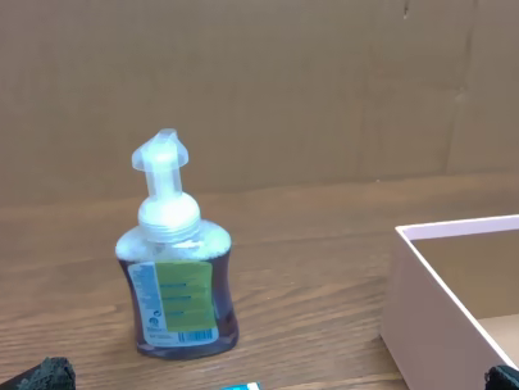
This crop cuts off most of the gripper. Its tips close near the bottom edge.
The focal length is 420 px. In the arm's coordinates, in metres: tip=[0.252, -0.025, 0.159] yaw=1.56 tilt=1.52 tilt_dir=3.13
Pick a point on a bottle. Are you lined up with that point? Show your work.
Bottle: at (173, 249)
Going straight down, the gripper lands: below the picture
Error right in the picture ≈ -0.072 m
Error up in the picture ≈ 0.172 m
Picture right, in the arm's axes = (cos(yaw), sin(yaw)) = (cos(1.56), sin(1.56)) = (0.011, 1.000)
Picture up, in the arm's axes = (-sin(yaw), cos(yaw)) = (-1.000, 0.011)
Move = error right × picture right + error up × picture up = -0.072 × (0.011, 1.000) + 0.172 × (-1.000, 0.011) = (-0.173, -0.070) m
Target = tip + move = (0.252, -0.025) + (-0.173, -0.070) = (0.079, -0.095) m
Length of the move = √((-0.173)² + (-0.070)²) = 0.187 m
Lined up (within 0.02 m)? 0.187 ≥ 0.02, so no
